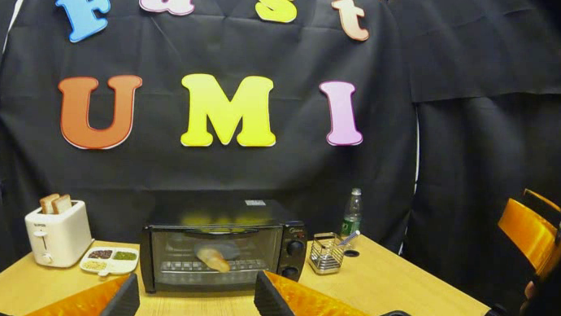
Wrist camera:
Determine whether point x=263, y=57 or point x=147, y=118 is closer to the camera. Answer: Point x=147, y=118 is closest.
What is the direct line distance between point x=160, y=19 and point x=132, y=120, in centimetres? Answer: 46.2 centimetres
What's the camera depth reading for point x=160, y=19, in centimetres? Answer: It's about 76.8 centimetres away.
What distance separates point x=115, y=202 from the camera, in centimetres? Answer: Estimated at 72.2 centimetres.
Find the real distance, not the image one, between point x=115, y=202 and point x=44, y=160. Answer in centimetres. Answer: The distance is about 31.4 centimetres.
